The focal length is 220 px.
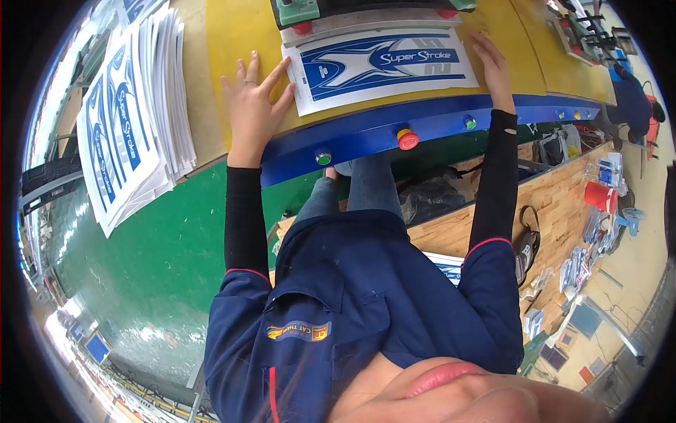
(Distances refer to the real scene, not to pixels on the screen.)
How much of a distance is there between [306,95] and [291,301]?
0.292m

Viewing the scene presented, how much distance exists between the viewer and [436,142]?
1.446 m

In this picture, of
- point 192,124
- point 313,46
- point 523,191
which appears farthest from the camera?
point 523,191

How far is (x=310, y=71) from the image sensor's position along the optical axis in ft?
0.905

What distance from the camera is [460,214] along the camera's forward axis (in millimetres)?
682

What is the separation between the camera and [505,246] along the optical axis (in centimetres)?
27.3

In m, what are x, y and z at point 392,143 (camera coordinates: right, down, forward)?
(0.079, -0.135, 0.393)

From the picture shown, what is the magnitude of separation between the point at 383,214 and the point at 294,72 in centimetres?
42.8

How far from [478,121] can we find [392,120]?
204mm

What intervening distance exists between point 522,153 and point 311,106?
5.280ft

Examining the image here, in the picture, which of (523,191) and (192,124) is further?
(523,191)

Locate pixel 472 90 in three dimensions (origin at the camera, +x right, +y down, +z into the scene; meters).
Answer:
(0.222, -0.226, 0.302)

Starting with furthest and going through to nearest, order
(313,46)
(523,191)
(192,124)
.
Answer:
1. (523,191)
2. (192,124)
3. (313,46)

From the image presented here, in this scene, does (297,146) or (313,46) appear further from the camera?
(297,146)

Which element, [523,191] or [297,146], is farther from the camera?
[523,191]

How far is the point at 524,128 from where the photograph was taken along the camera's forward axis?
128.8cm

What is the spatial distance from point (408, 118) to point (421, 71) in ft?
0.296

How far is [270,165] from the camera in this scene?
0.376 metres

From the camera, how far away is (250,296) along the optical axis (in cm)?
25.4

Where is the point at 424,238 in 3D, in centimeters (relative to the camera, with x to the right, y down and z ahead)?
(24.2, 8.0, 69.1)

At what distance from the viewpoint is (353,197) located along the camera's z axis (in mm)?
647

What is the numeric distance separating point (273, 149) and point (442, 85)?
315 mm

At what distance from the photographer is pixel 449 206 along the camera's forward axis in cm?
101.0
